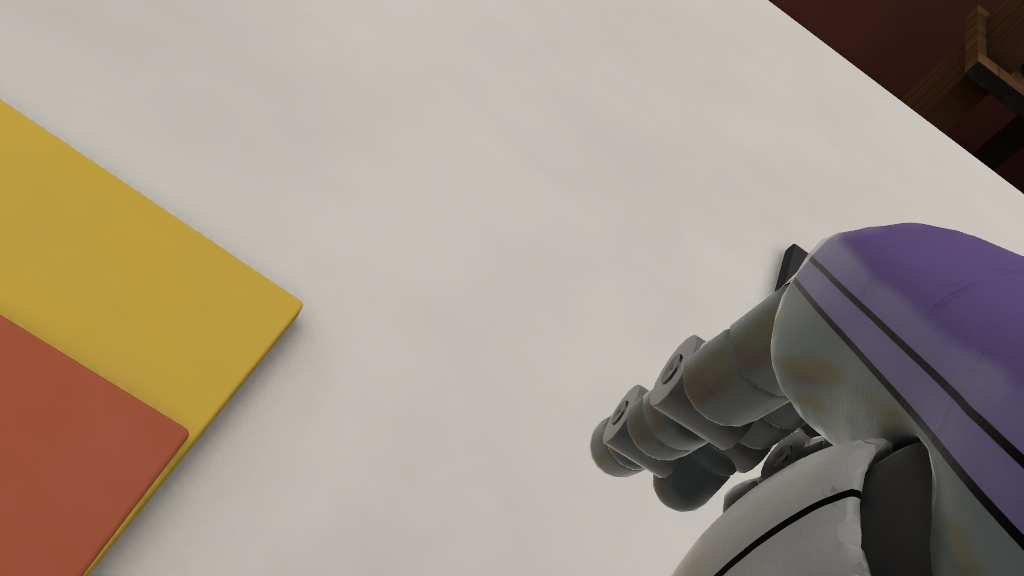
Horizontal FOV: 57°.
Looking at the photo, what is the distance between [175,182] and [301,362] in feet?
0.331

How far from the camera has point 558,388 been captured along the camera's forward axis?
454 millimetres

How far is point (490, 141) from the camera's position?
0.542 meters

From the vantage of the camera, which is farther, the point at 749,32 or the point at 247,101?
the point at 749,32

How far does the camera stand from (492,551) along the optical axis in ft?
1.260

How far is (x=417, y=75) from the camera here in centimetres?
54.6

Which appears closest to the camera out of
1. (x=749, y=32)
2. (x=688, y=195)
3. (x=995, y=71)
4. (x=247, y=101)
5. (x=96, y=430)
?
(x=96, y=430)

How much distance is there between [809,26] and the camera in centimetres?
272.2

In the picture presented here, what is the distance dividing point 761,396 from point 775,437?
0.048 metres

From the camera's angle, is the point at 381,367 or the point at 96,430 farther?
the point at 381,367

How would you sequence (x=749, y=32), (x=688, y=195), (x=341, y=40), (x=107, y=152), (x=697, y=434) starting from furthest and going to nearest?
1. (x=749, y=32)
2. (x=688, y=195)
3. (x=341, y=40)
4. (x=107, y=152)
5. (x=697, y=434)

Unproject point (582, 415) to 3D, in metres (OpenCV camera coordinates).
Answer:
(0.033, 0.060, 0.451)

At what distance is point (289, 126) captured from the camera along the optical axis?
18.57 inches

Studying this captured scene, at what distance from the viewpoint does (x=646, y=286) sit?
20.95 inches

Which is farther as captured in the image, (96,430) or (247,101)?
(247,101)

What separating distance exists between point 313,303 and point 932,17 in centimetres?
260.7

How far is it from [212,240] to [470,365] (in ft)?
0.413

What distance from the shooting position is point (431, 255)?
1.529ft

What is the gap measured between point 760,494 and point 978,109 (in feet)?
9.662

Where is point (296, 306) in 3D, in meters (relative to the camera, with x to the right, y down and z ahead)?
(-0.089, 0.008, 0.394)

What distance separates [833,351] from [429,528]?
290 millimetres

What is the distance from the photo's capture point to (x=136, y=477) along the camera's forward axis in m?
0.315

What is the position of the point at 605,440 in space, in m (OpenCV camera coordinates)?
(0.019, 0.032, 0.198)
